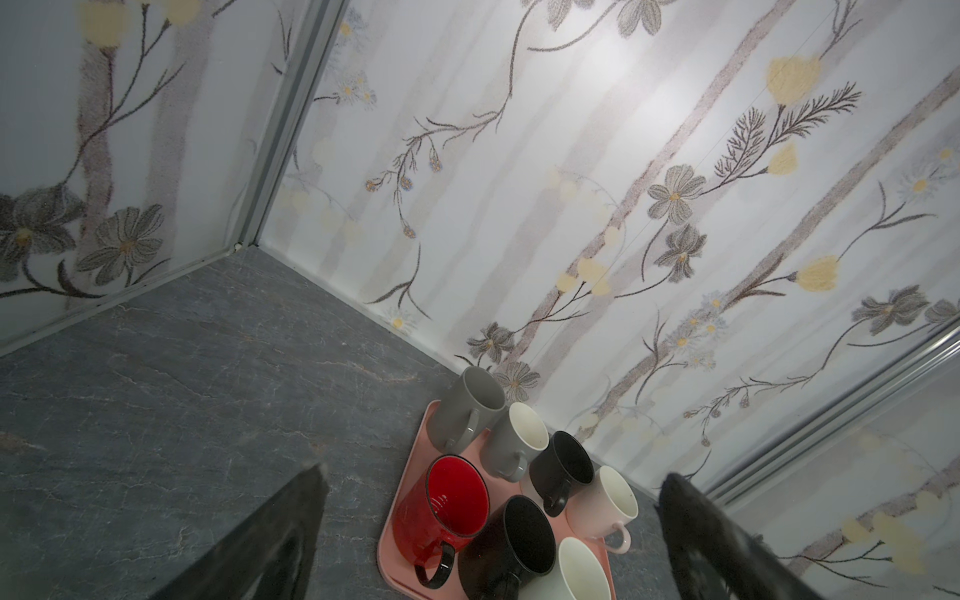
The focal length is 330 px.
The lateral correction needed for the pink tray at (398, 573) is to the left.
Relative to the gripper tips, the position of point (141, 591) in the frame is lower.
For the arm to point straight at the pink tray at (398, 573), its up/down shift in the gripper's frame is 33 cm down.
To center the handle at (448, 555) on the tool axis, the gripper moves 4 cm to the left and 28 cm down.
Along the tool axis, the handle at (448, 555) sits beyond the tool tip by 13 cm.
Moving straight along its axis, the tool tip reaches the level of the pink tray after 14 cm.
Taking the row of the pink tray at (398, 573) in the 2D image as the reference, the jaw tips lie above it.
